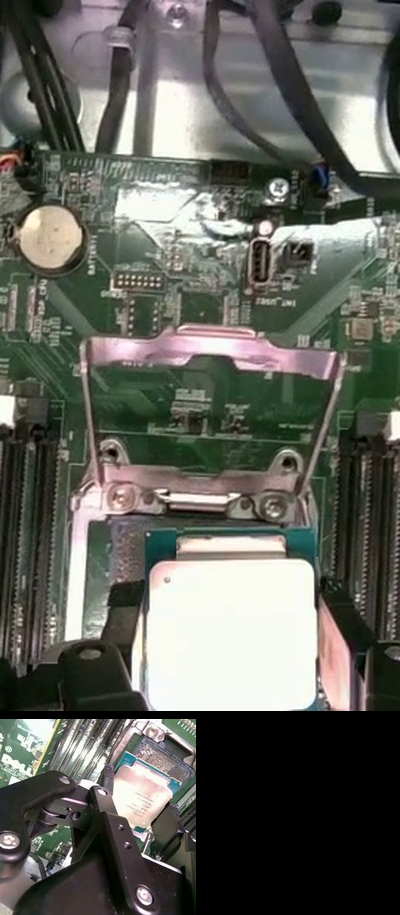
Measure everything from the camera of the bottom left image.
**Is the open socket at (x=164, y=758) set back farther from the camera than the surface at (x=149, y=836)? Write 1 for yes and 0 for no.**
0

**I'm trying to tell which is farther from the camera, the surface at (x=38, y=720) or the surface at (x=166, y=823).**
the surface at (x=38, y=720)

**is the surface at (x=127, y=738) further away than 70 mm from cam
Write 1 for yes and 0 for no.**
1

**Which one is closer to the lens, the surface at (x=80, y=768) or the surface at (x=178, y=879), in this image?**
the surface at (x=178, y=879)

**Tell me the distance from the camera to the surface at (x=186, y=767). Report lengths in millimetres.**
156 mm

**Estimate the distance that separates the surface at (x=127, y=738) and the surface at (x=80, y=768). Report lengths in millimetres.**
45 mm

**I'm wondering how far the open socket at (x=164, y=758) is from the surface at (x=38, y=720). Report lengths in millimetres.**
99 mm

